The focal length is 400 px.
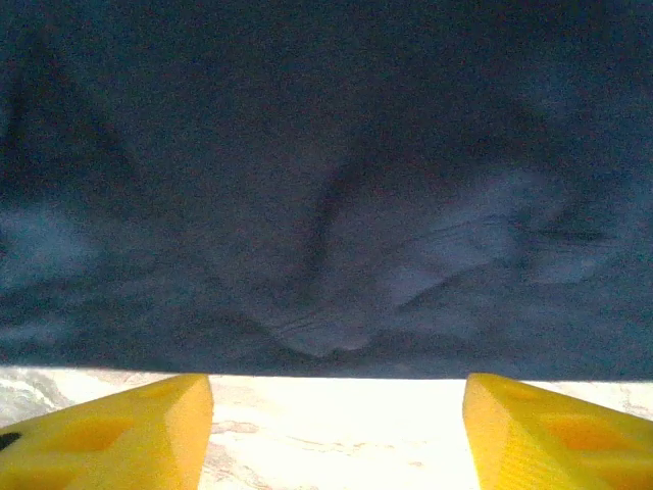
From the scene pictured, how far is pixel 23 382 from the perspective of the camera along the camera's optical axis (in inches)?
6.50

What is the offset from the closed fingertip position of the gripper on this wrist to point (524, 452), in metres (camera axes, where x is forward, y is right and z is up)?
(-0.028, 0.031, 0.001)

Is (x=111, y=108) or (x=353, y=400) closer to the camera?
(x=111, y=108)

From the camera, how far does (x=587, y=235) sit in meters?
0.156

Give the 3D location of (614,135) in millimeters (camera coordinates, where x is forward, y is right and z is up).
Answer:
(140, 100, 39)

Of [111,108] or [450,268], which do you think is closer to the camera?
[111,108]

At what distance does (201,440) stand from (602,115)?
0.519 feet

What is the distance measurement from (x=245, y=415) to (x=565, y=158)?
0.566 ft

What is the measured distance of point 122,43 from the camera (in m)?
0.112

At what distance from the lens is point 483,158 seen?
5.37 inches

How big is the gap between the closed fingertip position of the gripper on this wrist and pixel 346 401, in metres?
0.105

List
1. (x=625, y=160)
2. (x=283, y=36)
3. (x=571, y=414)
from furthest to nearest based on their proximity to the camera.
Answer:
1. (x=625, y=160)
2. (x=283, y=36)
3. (x=571, y=414)

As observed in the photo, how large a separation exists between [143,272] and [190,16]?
86mm

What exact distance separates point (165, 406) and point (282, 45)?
0.334ft

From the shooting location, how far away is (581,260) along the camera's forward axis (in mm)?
162

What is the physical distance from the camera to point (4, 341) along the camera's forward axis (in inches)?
5.90

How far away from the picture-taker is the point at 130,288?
148 millimetres

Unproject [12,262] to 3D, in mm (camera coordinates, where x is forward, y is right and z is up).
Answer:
(134, -108, -6)

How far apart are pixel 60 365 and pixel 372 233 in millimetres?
135

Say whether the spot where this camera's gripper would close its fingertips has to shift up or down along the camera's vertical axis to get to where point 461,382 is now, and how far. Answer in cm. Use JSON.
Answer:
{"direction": "down", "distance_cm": 3.1}

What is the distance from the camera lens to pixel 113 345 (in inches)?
6.19

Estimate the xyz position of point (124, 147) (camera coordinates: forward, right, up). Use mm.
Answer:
(124, -64, 31)

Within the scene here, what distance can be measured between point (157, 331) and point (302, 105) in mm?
102

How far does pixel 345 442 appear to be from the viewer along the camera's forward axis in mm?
202

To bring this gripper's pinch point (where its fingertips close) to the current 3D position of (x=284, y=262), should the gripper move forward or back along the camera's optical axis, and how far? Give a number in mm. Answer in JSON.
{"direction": "forward", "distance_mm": 59}

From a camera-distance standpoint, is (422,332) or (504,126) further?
(422,332)

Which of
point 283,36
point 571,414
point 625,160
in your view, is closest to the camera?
point 571,414
